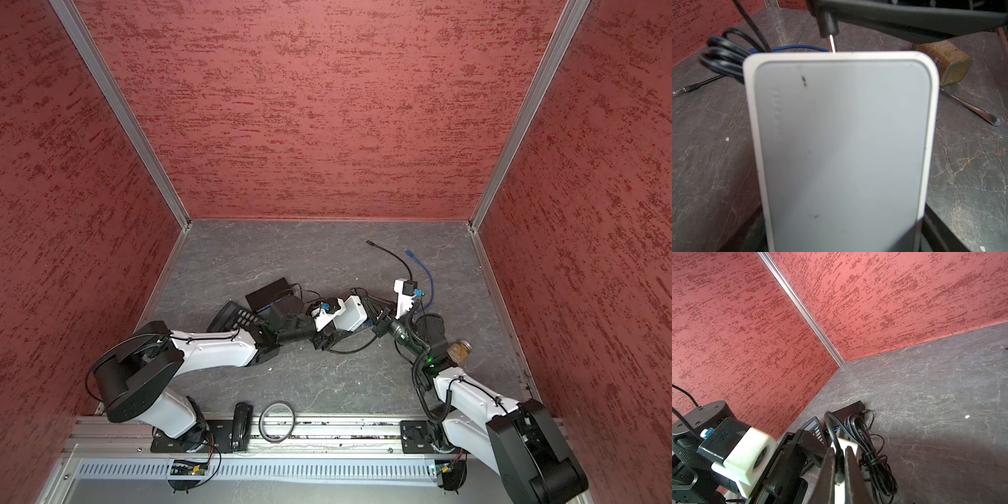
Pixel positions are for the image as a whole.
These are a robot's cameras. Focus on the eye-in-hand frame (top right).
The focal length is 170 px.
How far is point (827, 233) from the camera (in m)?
0.074
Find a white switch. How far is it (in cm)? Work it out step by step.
Location: (842, 143)
Endpoints: (754, 154), (931, 154)
Apparent size = 931 − 754 = 177 px
True size ≈ 7.0 cm
Depth = focal length × true size / apparent size = 170 × 7.0 / 177 = 6.7 cm
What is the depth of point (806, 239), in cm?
7.4
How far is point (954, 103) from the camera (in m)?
0.284
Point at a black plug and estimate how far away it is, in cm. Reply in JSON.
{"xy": [692, 88], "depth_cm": 34.0}
